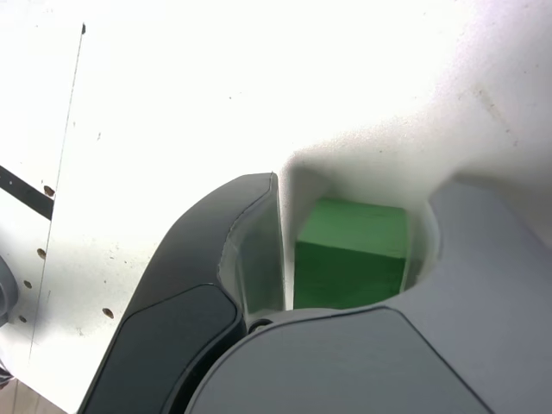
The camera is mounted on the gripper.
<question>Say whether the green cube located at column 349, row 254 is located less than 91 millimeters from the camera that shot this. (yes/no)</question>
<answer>no</answer>
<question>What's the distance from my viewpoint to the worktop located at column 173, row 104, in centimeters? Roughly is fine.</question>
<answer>about 16 centimeters</answer>
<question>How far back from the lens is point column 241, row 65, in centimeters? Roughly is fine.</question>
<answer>about 14 centimeters</answer>
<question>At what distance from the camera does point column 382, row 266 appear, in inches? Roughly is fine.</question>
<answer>about 5 inches</answer>
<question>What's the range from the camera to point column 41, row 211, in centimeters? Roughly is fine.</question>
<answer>about 23 centimeters</answer>
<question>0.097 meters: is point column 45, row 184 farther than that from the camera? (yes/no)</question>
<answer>yes</answer>
